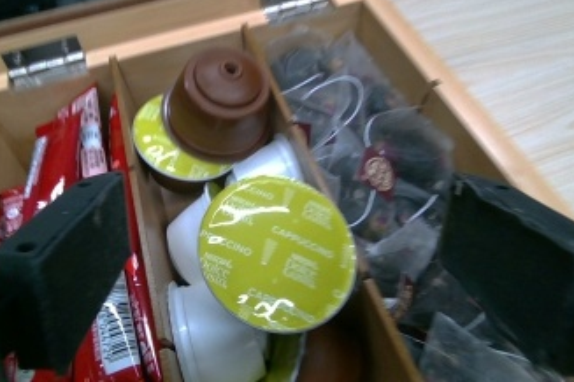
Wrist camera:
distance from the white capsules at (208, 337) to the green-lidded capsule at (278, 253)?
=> It's about 4cm.
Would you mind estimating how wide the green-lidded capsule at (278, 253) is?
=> Maybe 5cm.
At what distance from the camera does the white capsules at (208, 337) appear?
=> Somewhere near 14cm.
